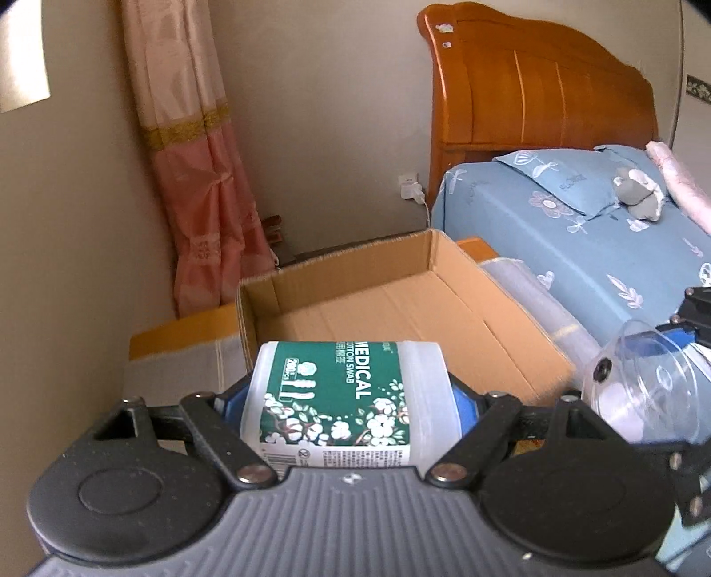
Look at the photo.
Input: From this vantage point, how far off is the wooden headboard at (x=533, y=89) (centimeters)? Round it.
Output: Close to 97 cm.
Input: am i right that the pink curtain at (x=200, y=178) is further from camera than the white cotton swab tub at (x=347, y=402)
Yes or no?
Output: yes
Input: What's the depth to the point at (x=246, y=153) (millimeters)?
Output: Estimated at 1013 mm.
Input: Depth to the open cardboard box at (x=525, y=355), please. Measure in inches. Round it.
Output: About 11 in from the camera.
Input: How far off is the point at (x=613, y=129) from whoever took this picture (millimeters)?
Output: Somewhere near 1125 mm.
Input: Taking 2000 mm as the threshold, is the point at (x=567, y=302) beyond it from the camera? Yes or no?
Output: no
